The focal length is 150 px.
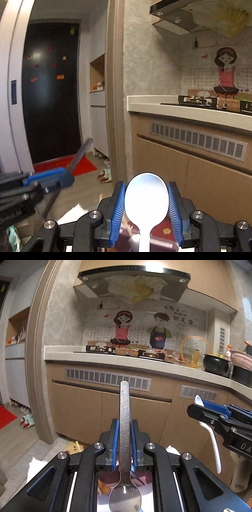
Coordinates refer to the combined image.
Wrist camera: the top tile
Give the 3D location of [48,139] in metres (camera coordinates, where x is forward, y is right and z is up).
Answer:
(2.178, -1.218, -0.184)

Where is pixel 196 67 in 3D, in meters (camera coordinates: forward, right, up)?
(1.190, 0.600, 0.542)

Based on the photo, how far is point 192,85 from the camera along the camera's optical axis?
1.256m

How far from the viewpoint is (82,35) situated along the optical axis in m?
2.066

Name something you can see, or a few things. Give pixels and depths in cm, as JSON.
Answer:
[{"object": "white plastic spoon", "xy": [146, 203], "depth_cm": 9.7}]

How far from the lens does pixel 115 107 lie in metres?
1.035

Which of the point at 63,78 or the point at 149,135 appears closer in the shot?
the point at 149,135

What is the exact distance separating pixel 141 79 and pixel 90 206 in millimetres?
1135

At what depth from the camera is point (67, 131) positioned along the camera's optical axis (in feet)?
7.586

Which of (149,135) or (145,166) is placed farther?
(145,166)

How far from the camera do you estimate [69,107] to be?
2276 mm

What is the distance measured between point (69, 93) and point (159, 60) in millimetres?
1562

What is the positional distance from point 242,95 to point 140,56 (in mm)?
811

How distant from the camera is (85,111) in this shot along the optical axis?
2.310 meters

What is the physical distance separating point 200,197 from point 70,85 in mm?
2236

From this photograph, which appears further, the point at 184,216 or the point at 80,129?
the point at 80,129

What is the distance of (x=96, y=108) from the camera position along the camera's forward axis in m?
2.066

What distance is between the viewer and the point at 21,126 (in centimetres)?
78.0
